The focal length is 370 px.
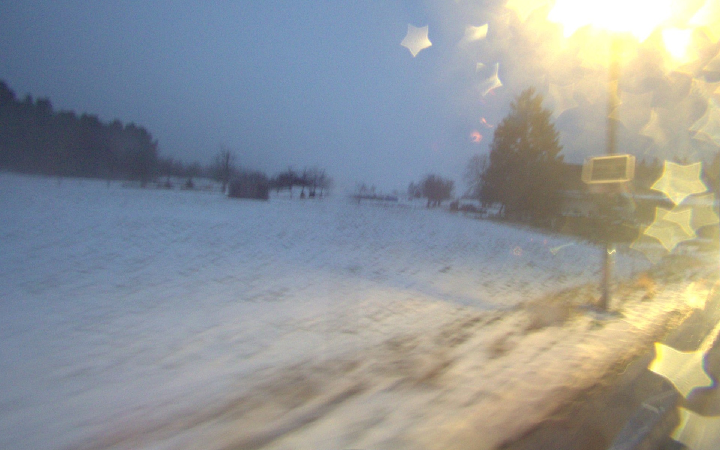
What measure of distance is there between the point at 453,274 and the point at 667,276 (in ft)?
21.9

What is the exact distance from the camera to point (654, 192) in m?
51.0

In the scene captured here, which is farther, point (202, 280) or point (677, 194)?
point (677, 194)

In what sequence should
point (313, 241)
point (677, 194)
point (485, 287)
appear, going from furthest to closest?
point (677, 194) → point (313, 241) → point (485, 287)

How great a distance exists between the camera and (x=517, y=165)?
50465 millimetres

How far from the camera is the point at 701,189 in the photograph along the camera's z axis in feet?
170

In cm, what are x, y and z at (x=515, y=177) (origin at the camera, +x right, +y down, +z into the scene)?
(2074, -539, 4807)

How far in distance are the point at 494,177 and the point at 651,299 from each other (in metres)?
47.5

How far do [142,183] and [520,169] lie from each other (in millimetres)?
70834

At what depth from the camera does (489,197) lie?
52.6 metres

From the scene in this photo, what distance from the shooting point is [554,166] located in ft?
159

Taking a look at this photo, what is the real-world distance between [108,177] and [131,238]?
65182 millimetres

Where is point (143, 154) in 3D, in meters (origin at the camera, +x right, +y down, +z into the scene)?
(-43.05, -12.89, 75.51)

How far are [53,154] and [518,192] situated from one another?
67.4 m

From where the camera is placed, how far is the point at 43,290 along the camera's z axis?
6697 millimetres

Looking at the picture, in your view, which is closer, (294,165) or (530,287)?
(530,287)

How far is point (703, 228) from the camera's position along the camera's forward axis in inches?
1633

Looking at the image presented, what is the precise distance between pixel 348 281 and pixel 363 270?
1408 millimetres

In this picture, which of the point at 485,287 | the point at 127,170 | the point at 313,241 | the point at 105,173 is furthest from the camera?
the point at 127,170

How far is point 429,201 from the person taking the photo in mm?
76695

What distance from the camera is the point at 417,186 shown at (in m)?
76.1

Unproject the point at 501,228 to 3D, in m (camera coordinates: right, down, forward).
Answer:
(12.86, 0.63, 32.68)

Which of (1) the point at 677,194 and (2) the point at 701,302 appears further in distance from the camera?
(1) the point at 677,194
